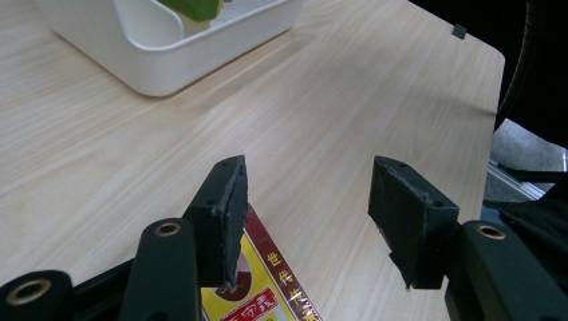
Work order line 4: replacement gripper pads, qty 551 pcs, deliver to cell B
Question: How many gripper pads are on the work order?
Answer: 551 pcs

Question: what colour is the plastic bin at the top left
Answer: White

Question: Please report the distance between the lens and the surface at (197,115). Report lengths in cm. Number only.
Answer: 23.0

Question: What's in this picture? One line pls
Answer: A wrist-camera view of a black gripper over a light wood-grain table, with a yellow and red printed package between the jaws and a white bin behind.

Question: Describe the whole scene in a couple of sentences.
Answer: Two black gripper jaws reach in from the bottom of the frame over a pale wood-grain tabletop, with a yellow and dark red printed package partly hidden by the left jaw. A white plastic bin with something green inside sits at the top left. Past the table edge on the right there are dark objects and a grey floor.

